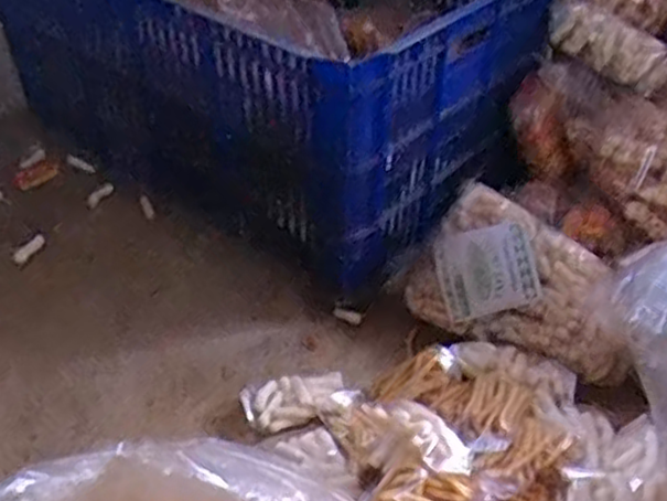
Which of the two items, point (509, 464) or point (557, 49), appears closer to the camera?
point (509, 464)

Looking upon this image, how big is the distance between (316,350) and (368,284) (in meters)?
0.09

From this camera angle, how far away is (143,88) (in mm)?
929

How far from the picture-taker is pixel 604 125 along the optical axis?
3.057ft

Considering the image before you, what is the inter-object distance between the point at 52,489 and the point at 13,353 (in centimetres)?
32.5

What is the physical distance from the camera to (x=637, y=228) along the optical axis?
872mm

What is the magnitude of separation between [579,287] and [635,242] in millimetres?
108

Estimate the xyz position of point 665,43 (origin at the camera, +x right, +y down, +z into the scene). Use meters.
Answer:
(0.386, -0.239, 0.928)

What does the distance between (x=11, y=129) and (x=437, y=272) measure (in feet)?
2.02

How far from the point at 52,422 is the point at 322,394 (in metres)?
0.26

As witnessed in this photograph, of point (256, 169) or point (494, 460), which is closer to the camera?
point (494, 460)

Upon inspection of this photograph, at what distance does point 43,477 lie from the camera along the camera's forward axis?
57.2cm

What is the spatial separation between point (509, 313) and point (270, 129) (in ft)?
1.01

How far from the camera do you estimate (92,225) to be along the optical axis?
39.97 inches

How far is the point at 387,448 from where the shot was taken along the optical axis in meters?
0.74

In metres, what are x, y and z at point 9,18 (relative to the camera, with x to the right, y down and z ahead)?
(-0.387, -0.276, 1.056)

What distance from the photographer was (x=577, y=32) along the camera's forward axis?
36.26 inches

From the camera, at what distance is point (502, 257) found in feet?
2.79

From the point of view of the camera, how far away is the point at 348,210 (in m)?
0.86

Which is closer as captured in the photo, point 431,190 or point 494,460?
point 494,460

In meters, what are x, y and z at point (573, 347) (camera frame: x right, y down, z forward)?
(0.251, 0.100, 0.816)
